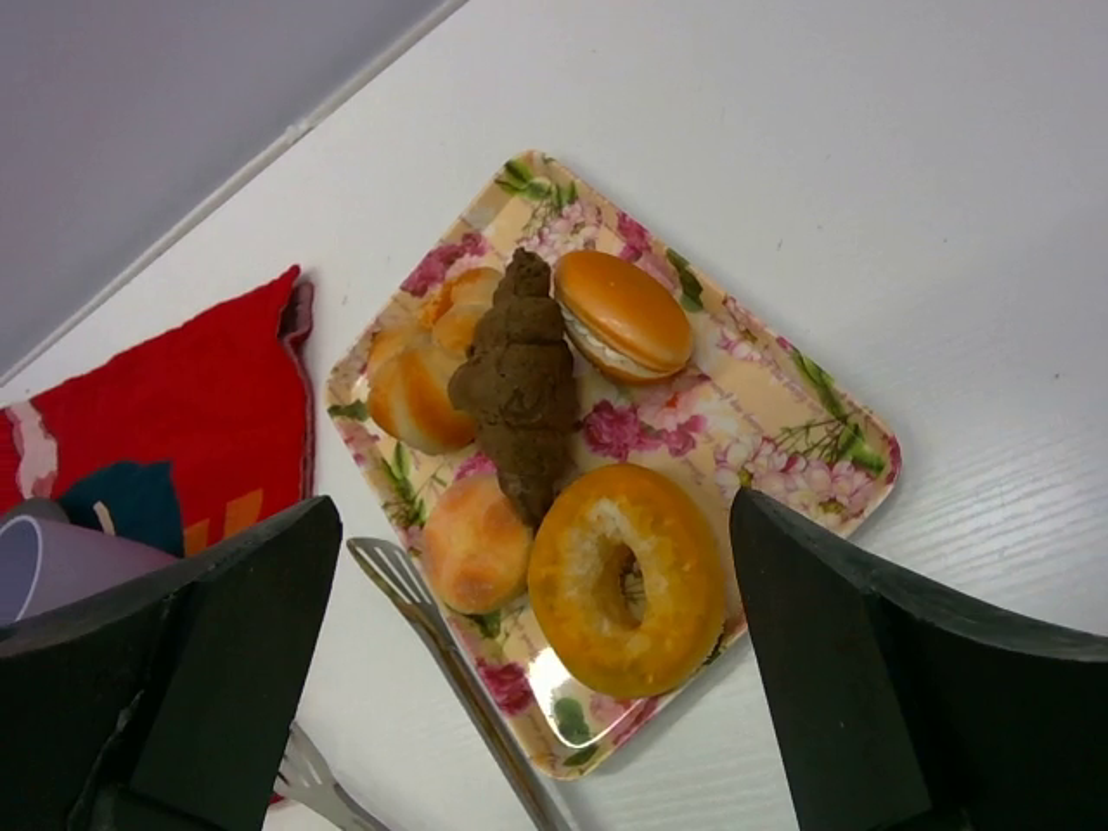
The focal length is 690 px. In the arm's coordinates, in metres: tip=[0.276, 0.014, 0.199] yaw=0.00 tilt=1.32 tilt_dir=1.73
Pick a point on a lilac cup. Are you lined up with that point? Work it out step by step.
Lilac cup: at (56, 563)
Going straight down, the gripper lands at: (761, 602)
Error right in the image: about -0.383 m
Error up in the image: about 0.039 m
Image right, in the arm's axes = (cos(yaw), sin(yaw)) = (cos(0.00), sin(0.00)) = (1.000, 0.000)
Image up, in the arm's axes = (-sin(yaw), cos(yaw)) = (0.000, 1.000)
Move = error right * image right + error up * image up = -0.383 * (1.000, 0.000) + 0.039 * (0.000, 1.000) = (-0.383, 0.039) m
Target = tip + move = (0.276, 0.014) + (-0.383, 0.039) = (-0.107, 0.053) m
Length of the move = sqrt((-0.383)^2 + 0.039^2) = 0.385 m
Lined up (within 0.02 m)? 0.385 >= 0.02, so no
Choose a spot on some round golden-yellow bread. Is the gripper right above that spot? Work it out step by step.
Round golden-yellow bread: at (617, 509)
Going straight down, the gripper lands at: (761, 602)
Error right in the image: about -0.047 m
Error up in the image: about 0.038 m
Image right, in the arm's axes = (cos(yaw), sin(yaw)) = (cos(0.00), sin(0.00)) = (1.000, 0.000)
Image up, in the arm's axes = (-sin(yaw), cos(yaw)) = (0.000, 1.000)
Move = error right * image right + error up * image up = -0.047 * (1.000, 0.000) + 0.038 * (0.000, 1.000) = (-0.047, 0.038) m
Target = tip + move = (0.276, 0.014) + (-0.047, 0.038) = (0.229, 0.052) m
Length of the move = sqrt((-0.047)^2 + 0.038^2) = 0.060 m
Lined up (within 0.02 m)? 0.060 >= 0.02, so no
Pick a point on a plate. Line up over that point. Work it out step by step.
Plate: at (755, 416)
Going straight down, the gripper lands at: (761, 602)
Error right in the image: about 0.008 m
Error up in the image: about 0.082 m
Image right, in the arm's axes = (cos(yaw), sin(yaw)) = (cos(0.00), sin(0.00)) = (1.000, 0.000)
Image up, in the arm's axes = (-sin(yaw), cos(yaw)) = (0.000, 1.000)
Move = error right * image right + error up * image up = 0.008 * (1.000, 0.000) + 0.082 * (0.000, 1.000) = (0.008, 0.082) m
Target = tip + move = (0.276, 0.014) + (0.008, 0.082) = (0.284, 0.096) m
Length of the move = sqrt(0.008^2 + 0.082^2) = 0.082 m
Lined up before moving (within 0.02 m)? 0.082 >= 0.02, so no
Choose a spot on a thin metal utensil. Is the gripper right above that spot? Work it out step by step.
Thin metal utensil: at (386, 563)
Going straight down, the gripper lands at: (761, 602)
Error right in the image: about -0.216 m
Error up in the image: about 0.039 m
Image right, in the arm's axes = (cos(yaw), sin(yaw)) = (cos(0.00), sin(0.00)) = (1.000, 0.000)
Image up, in the arm's axes = (-sin(yaw), cos(yaw)) = (0.000, 1.000)
Move = error right * image right + error up * image up = -0.216 * (1.000, 0.000) + 0.039 * (0.000, 1.000) = (-0.216, 0.039) m
Target = tip + move = (0.276, 0.014) + (-0.216, 0.039) = (0.060, 0.053) m
Length of the move = sqrt((-0.216)^2 + 0.039^2) = 0.219 m
Lined up (within 0.02 m)? 0.219 >= 0.02, so no
